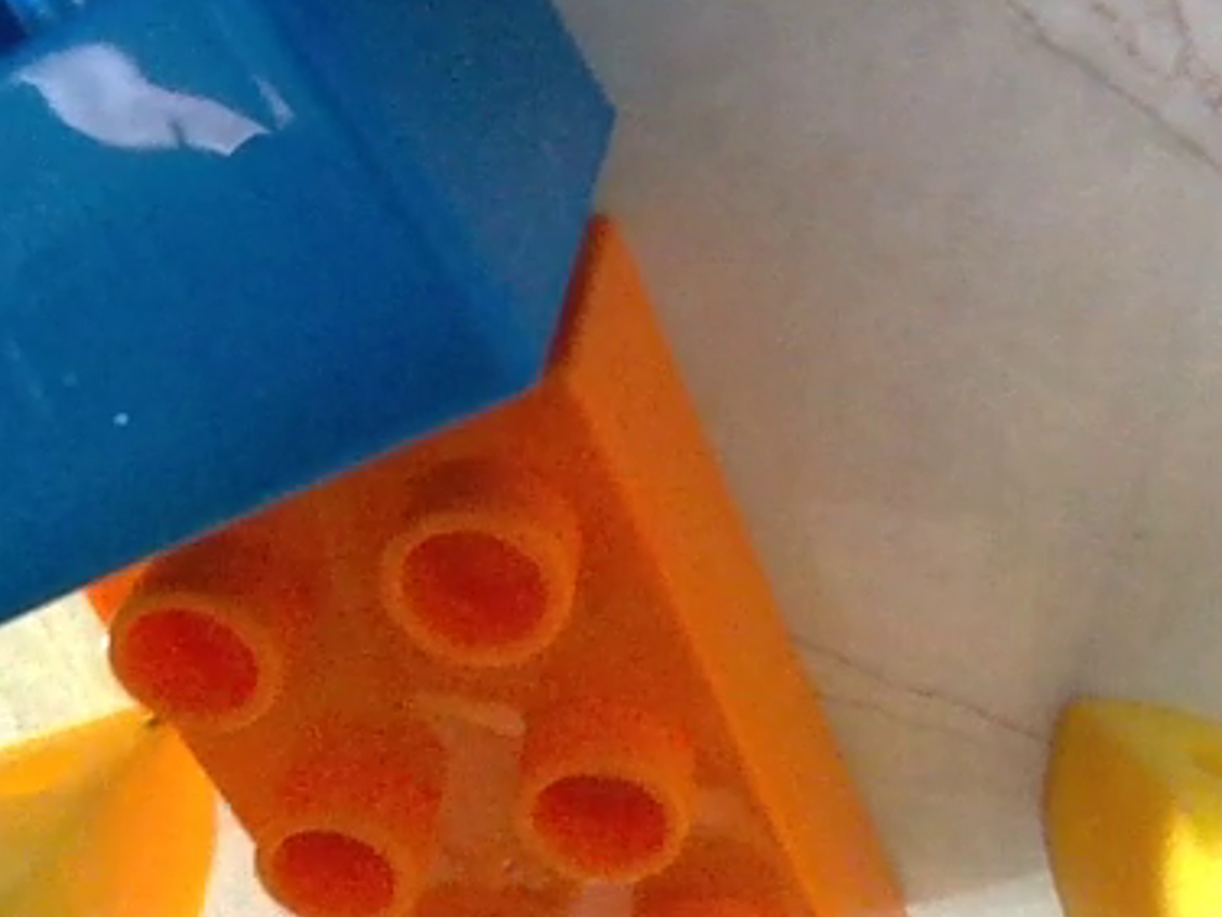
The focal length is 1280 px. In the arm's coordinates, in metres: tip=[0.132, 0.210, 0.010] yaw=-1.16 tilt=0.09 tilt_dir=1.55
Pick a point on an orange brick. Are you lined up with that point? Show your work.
Orange brick: at (485, 687)
Going straight down, the gripper lands at: (626, 769)
Gap right in the picture ≈ -0.007 m
Gap up in the picture ≈ 0.022 m
Picture right, in the arm's axes = (cos(yaw), sin(yaw)) = (cos(-1.16), sin(-1.16)) = (0.399, -0.917)
Picture up, in the arm's axes = (-sin(yaw), cos(yaw)) = (0.917, 0.399)
Move = gap right * picture right + gap up * picture up = -0.007 * (0.399, -0.917) + 0.022 * (0.917, 0.399) = (0.017, 0.015) m
Goal = tip + move = (0.132, 0.210) + (0.017, 0.015) = (0.149, 0.225) m
Length of the move = sqrt(0.017^2 + 0.015^2) = 0.023 m
Lined up (within 0.02 m)? 0.023 >= 0.02, so no
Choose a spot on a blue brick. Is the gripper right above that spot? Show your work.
Blue brick: at (225, 235)
Going straight down, the gripper lands at: (626, 769)
Gap right in the picture ≈ -0.012 m
Gap up in the picture ≈ 0.053 m
Picture right, in the arm's axes = (cos(yaw), sin(yaw)) = (cos(-1.16), sin(-1.16)) = (0.399, -0.917)
Picture up, in the arm's axes = (-sin(yaw), cos(yaw)) = (0.917, 0.399)
Move = gap right * picture right + gap up * picture up = -0.012 * (0.399, -0.917) + 0.053 * (0.917, 0.399) = (0.044, 0.032) m
Goal = tip + move = (0.132, 0.210) + (0.044, 0.032) = (0.176, 0.242) m
Length of the move = sqrt(0.044^2 + 0.032^2) = 0.054 m
Lined up (within 0.02 m)? 0.054 >= 0.02, so no
